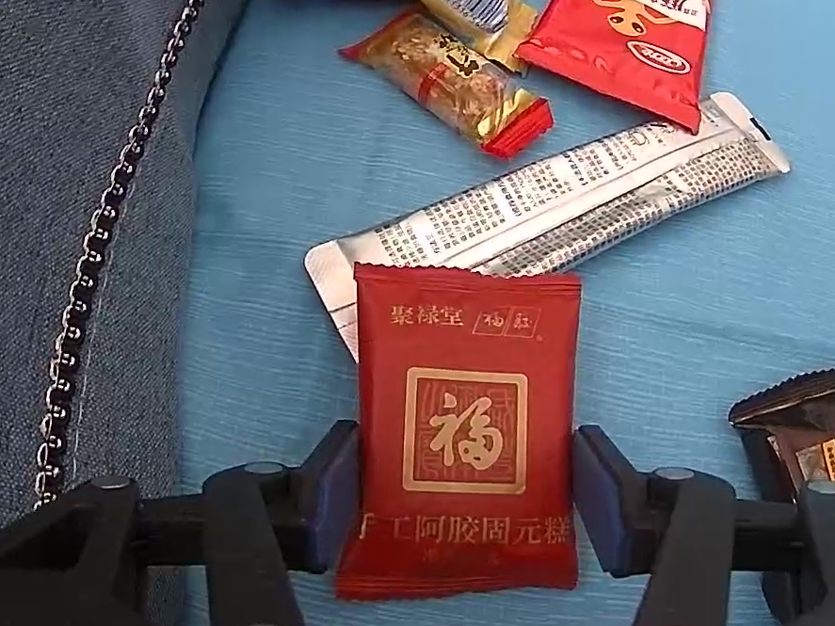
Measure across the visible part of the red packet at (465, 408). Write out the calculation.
Actual size ≈ 7.2 cm
Endpoints: (455, 592), (473, 272)
Size in pixels = √((473 - 455)² + (592 - 272)²) = 321 px
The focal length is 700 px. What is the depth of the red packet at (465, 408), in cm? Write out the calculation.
Depth = focal length × actual size / size in pixels = 700 × 7.2 / 321 = 15.7 cm
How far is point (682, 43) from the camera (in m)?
0.236
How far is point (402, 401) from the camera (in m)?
0.146
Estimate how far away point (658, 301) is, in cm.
19.9
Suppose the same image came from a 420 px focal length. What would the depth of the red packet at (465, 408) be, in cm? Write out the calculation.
Depth = focal length × actual size / size in pixels = 420 × 7.2 / 321 = 9.4 cm
